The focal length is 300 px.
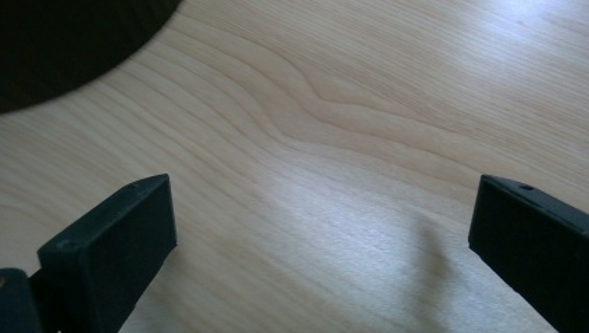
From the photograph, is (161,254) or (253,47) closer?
(161,254)

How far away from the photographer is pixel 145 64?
150mm

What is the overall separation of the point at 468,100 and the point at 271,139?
9.1cm

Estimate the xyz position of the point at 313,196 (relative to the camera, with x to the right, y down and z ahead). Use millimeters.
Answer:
(8, 12, 119)

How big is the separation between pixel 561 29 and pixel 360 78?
0.11m

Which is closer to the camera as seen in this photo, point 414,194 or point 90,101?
point 414,194

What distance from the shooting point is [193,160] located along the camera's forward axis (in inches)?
4.98

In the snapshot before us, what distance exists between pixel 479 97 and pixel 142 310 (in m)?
0.16

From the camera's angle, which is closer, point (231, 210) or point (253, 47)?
point (231, 210)

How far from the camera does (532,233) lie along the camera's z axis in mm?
67

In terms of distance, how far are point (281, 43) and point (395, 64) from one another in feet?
0.19

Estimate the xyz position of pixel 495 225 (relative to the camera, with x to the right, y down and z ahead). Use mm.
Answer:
(52, 15, 78)

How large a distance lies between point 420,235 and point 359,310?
35mm

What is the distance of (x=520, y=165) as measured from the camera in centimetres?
12.2

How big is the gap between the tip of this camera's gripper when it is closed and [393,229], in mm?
33

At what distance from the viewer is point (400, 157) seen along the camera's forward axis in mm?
125

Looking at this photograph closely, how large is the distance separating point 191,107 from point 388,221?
98 millimetres

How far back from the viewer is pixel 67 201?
12.0cm

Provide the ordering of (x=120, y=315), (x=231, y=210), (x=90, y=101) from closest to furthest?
(x=120, y=315), (x=231, y=210), (x=90, y=101)

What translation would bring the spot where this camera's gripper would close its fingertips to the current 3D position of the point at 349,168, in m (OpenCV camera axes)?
(0.014, -0.006, 0.011)

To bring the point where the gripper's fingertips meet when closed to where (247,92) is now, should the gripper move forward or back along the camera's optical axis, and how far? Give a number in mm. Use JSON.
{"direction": "forward", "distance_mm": 28}

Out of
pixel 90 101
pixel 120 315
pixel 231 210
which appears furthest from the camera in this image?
pixel 90 101

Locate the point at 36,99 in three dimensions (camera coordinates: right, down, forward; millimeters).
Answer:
(-119, -31, 138)

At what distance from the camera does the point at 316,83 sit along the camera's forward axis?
0.14 meters

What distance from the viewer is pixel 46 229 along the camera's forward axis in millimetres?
116

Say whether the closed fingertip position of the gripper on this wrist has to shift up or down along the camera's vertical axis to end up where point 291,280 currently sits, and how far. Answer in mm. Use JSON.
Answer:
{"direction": "down", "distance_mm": 34}

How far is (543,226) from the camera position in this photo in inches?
2.55
